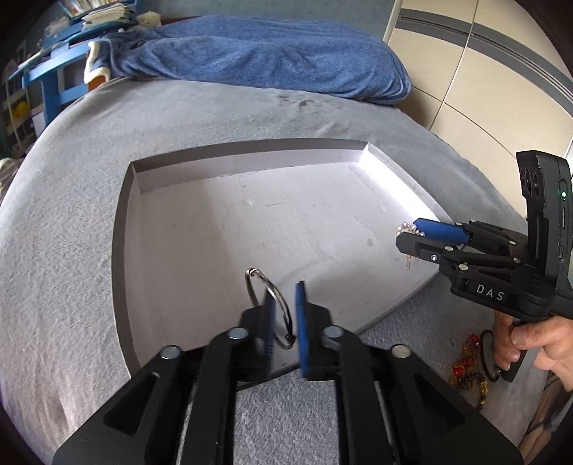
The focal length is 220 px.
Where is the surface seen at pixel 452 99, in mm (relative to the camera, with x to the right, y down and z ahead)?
(1100, -904, 928)

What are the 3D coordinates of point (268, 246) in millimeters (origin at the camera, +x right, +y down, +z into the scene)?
(-14, 8, 170)

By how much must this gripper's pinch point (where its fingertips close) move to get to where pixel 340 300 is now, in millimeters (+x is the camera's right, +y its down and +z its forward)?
(39, 12, 20)

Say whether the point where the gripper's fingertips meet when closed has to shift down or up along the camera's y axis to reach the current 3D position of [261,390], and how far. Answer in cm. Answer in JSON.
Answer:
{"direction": "down", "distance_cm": 5.2}

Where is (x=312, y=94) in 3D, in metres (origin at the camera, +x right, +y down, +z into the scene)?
(0.093, -0.509, 0.668)

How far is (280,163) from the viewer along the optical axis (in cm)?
24.0

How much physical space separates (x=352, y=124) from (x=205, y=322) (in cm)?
51.2

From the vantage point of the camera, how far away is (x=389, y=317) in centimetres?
14.8

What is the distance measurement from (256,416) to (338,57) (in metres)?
1.070

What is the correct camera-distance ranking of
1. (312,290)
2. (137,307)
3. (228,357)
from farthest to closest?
1. (312,290)
2. (137,307)
3. (228,357)

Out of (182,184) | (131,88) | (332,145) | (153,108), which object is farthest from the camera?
(131,88)

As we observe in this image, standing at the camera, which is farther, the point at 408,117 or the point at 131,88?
the point at 408,117

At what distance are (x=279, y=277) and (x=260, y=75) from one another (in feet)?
2.616

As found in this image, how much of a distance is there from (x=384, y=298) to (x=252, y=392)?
11.9 centimetres

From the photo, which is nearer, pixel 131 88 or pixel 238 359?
pixel 238 359

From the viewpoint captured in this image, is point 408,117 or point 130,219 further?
point 408,117

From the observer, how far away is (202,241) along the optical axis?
0.524 feet

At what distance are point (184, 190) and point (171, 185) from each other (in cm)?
1.7

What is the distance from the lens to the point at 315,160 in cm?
26.0

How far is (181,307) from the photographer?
0.402 feet

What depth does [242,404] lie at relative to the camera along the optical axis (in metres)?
0.094

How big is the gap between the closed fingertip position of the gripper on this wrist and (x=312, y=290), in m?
0.028

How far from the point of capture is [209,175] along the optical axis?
208 millimetres

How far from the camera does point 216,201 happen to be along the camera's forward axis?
191mm

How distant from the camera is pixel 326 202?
22.1 centimetres

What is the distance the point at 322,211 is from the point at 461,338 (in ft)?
0.620

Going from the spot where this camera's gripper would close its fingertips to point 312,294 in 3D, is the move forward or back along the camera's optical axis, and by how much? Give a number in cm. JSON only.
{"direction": "forward", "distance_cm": 1.9}
